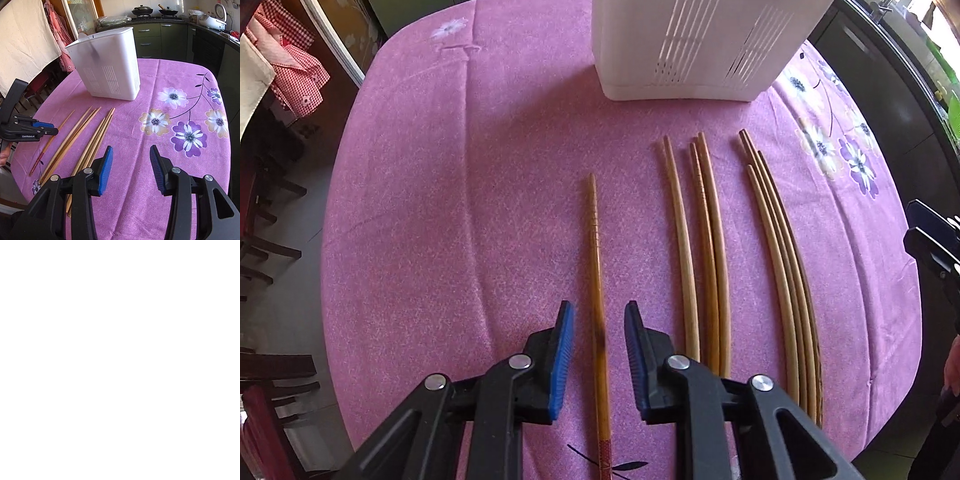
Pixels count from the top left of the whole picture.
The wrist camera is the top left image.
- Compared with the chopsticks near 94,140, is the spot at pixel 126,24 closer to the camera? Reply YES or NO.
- NO
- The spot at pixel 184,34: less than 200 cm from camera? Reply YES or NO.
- YES
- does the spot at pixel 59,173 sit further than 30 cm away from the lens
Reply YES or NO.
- NO
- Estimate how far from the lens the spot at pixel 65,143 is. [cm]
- 23.7 cm
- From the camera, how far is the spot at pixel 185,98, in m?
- 0.229 m
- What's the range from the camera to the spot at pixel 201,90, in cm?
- 23.4 cm
